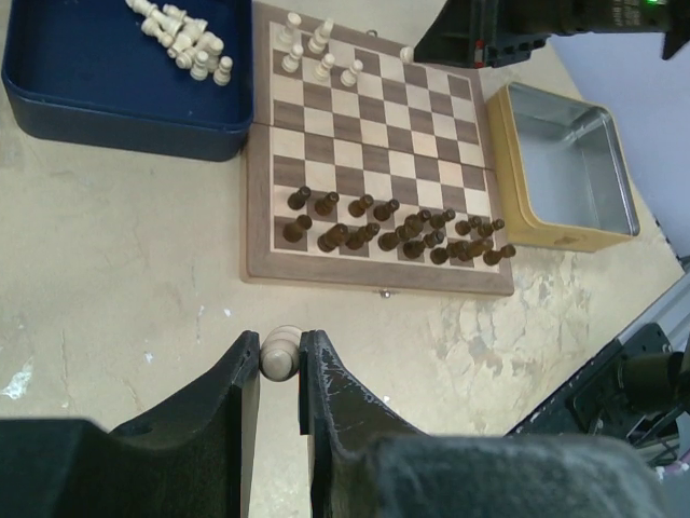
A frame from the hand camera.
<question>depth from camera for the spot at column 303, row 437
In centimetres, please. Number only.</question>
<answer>38.2</answer>
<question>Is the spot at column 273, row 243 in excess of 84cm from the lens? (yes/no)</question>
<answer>No</answer>
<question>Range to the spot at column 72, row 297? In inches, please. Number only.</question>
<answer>13.1</answer>
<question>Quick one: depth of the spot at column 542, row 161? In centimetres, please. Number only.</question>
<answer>62.4</answer>
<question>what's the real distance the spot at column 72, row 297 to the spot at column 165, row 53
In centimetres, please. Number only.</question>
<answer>24.2</answer>
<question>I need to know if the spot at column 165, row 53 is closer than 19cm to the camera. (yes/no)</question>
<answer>No</answer>
